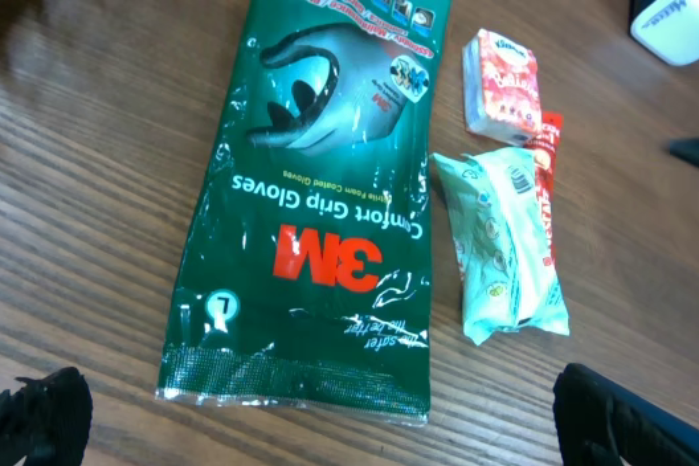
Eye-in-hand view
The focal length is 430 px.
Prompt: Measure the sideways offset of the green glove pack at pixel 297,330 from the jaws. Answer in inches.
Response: 0.7in to the left

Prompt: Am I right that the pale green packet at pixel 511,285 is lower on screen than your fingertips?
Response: no

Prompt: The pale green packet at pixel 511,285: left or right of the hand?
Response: right

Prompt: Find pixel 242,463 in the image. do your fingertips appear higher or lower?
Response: higher

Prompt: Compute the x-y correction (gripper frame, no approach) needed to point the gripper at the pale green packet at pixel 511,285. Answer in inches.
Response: 4.1in to the right, then 2.3in down

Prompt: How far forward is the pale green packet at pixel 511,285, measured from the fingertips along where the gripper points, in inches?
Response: around 5.4in

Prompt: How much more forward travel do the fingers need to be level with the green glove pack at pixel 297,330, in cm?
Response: around 10.3cm

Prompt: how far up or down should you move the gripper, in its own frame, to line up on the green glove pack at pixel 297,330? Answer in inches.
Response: 2.5in down

